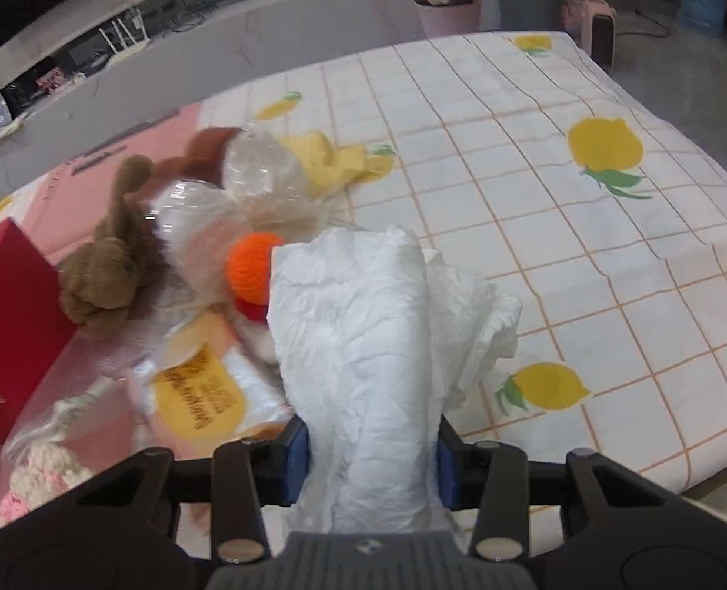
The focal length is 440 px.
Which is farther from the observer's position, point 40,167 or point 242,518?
point 40,167

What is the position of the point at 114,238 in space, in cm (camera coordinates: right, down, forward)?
(-17.2, -4.1, 26.9)

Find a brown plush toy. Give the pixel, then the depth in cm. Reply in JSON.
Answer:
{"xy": [108, 275], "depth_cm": 25.4}

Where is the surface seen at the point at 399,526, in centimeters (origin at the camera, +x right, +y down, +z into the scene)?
(0.9, 5.8, 10.0)

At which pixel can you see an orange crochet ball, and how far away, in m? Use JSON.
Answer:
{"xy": [252, 267], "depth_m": 0.243}

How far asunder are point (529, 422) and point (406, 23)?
5.445ft

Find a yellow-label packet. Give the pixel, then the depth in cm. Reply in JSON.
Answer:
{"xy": [202, 399], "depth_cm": 22.4}

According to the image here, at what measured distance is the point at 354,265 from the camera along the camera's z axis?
13.5cm

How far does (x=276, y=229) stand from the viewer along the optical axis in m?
0.28

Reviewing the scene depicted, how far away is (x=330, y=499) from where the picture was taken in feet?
0.35

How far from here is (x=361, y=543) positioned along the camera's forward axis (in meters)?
0.06

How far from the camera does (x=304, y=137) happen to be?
15.39 inches

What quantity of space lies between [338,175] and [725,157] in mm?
1167

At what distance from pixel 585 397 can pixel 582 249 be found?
107 mm

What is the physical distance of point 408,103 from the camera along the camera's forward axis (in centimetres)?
41.8

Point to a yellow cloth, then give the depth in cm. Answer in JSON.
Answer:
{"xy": [343, 158], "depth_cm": 37.0}

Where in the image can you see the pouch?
(43, 469)

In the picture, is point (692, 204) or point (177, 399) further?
point (692, 204)

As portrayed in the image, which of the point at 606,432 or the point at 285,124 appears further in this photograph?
the point at 285,124

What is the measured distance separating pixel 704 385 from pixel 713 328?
42mm

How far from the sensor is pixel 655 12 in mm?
1565

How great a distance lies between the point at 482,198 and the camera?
0.31m

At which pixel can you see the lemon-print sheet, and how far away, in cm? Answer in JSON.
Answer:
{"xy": [584, 228], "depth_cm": 27.7}
